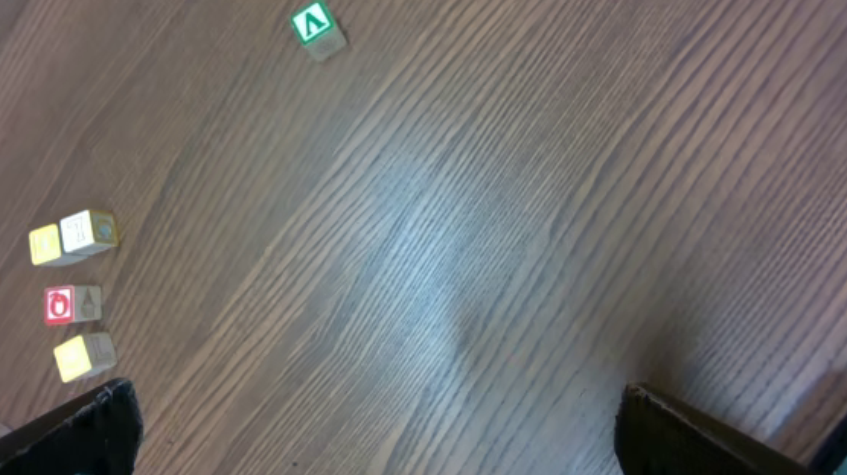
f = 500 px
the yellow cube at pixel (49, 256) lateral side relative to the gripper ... Left
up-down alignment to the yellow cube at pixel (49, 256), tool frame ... Down: 5.0 inches
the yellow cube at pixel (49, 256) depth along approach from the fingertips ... 11.6 inches
